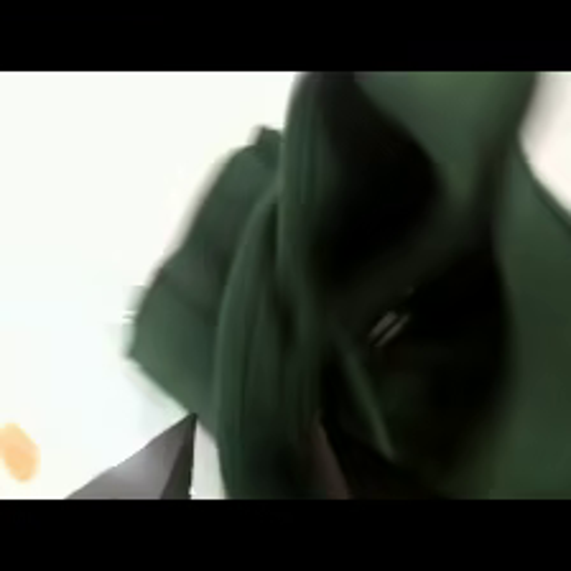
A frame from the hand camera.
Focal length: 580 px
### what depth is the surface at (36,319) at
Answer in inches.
13.1

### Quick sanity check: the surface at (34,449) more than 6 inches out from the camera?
Yes.

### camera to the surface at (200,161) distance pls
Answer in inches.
10.4

